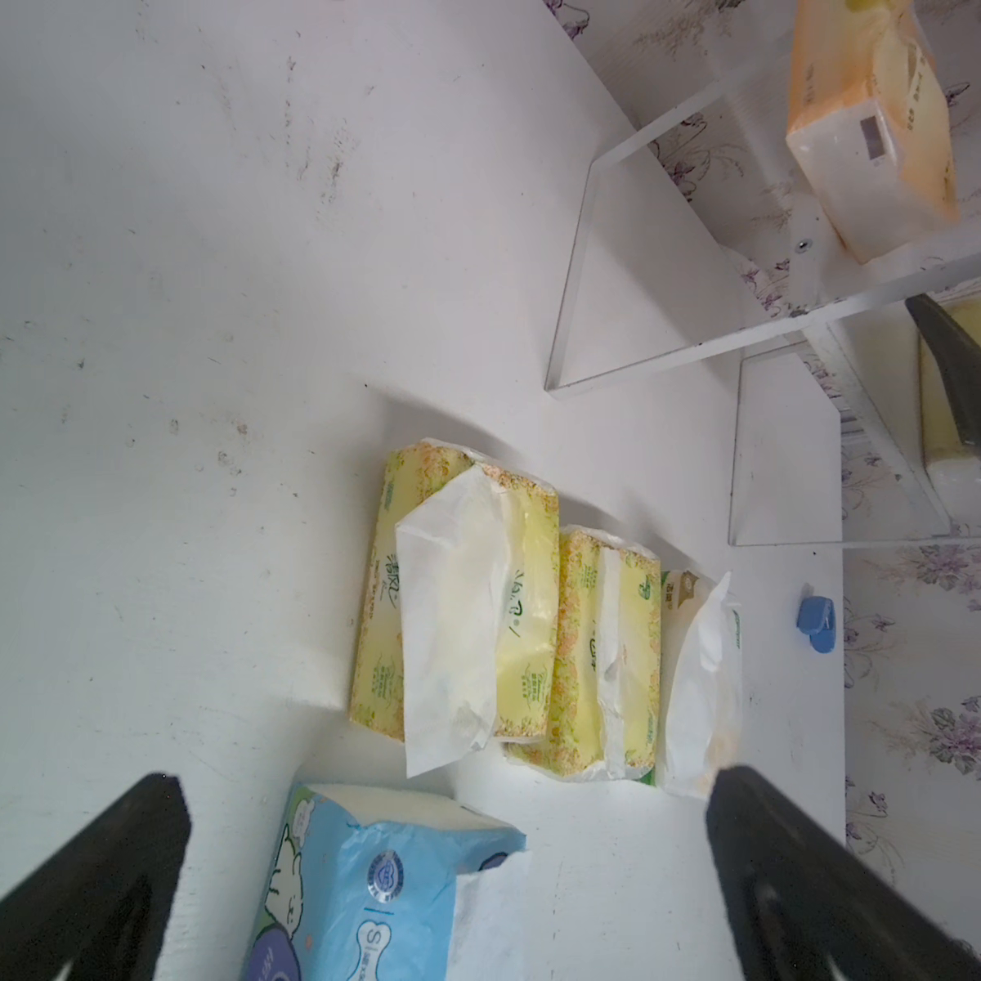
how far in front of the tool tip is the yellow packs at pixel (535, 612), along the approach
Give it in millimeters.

Around 161 mm.

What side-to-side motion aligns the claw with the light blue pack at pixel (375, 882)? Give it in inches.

Left by 1 in.

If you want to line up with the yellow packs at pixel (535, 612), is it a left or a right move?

Right.

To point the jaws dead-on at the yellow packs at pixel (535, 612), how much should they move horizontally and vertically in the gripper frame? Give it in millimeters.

Right by 42 mm and down by 94 mm.

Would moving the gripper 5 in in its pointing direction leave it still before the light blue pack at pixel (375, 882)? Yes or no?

No.

